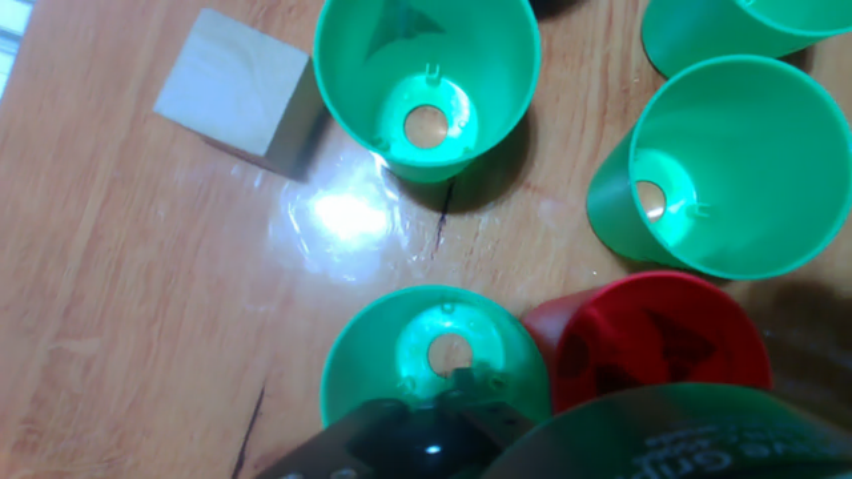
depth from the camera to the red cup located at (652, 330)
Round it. 26 centimetres
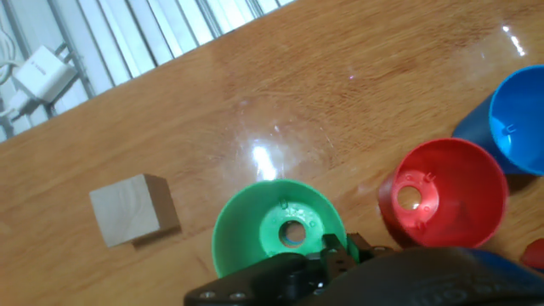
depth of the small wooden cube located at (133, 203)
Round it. 31 centimetres
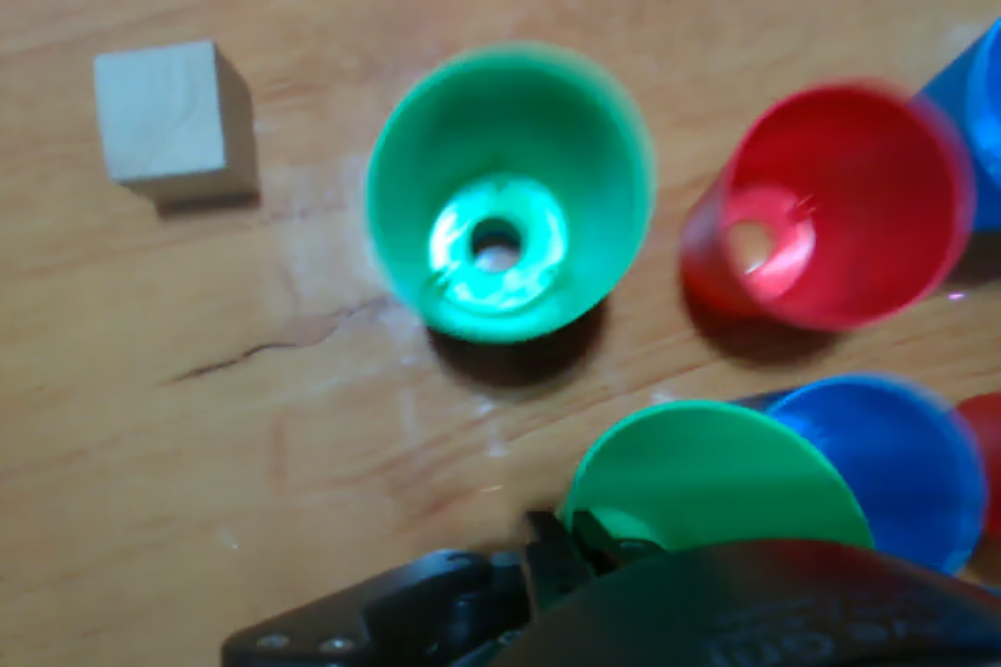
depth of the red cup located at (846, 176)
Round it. 32 centimetres
